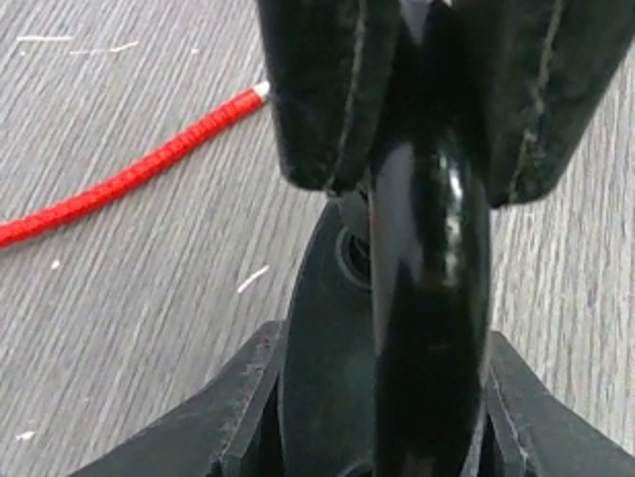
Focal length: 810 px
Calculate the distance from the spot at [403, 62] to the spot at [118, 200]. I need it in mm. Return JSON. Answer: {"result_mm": 165}
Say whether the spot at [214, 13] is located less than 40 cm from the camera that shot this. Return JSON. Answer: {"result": true}
